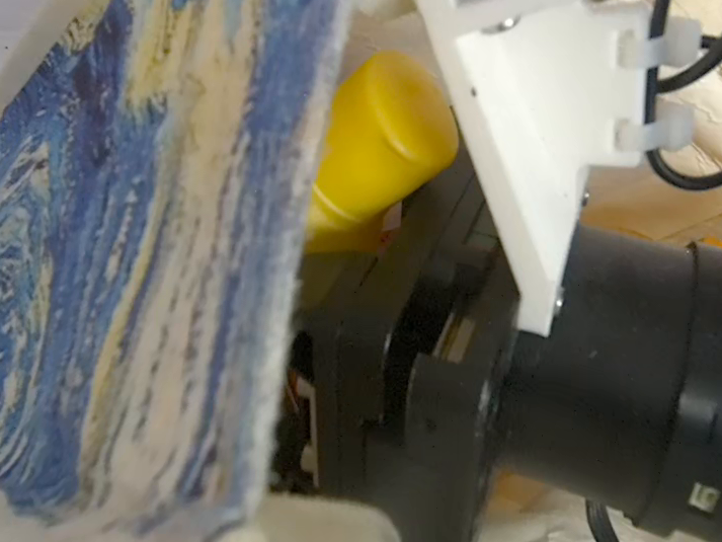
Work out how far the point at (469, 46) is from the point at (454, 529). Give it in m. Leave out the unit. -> 0.075
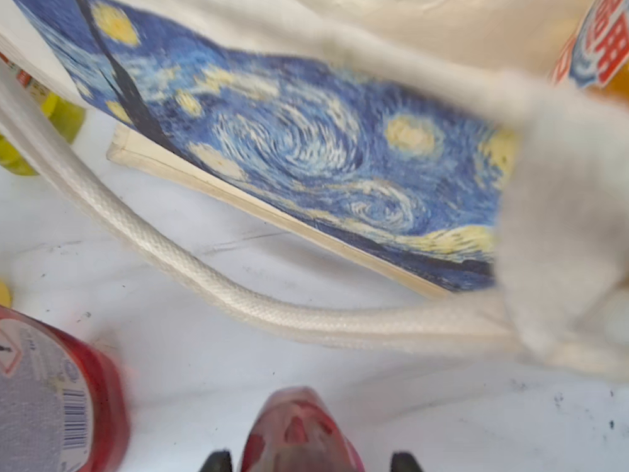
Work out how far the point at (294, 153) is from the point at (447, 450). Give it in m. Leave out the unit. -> 0.198
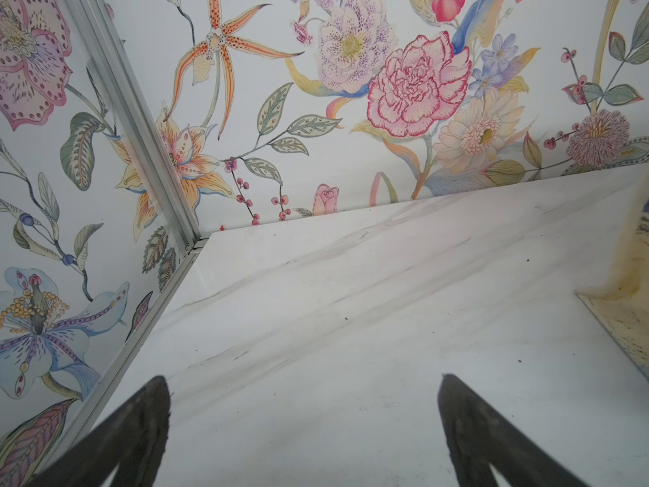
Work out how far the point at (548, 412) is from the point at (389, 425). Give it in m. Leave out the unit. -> 0.105
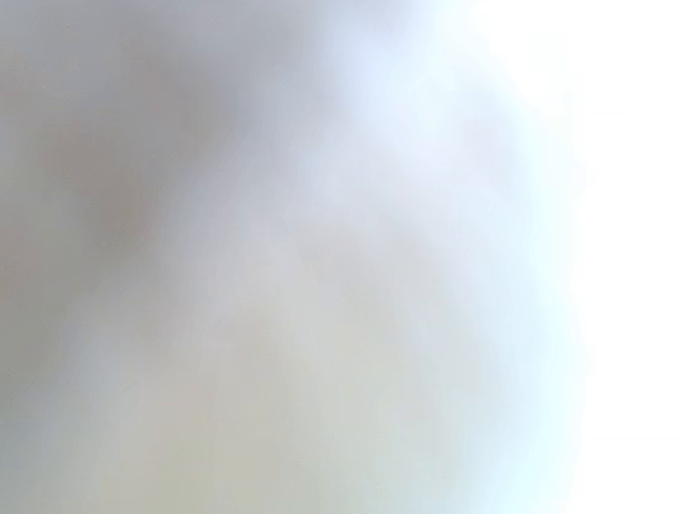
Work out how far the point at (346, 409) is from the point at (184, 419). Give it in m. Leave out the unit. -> 0.018
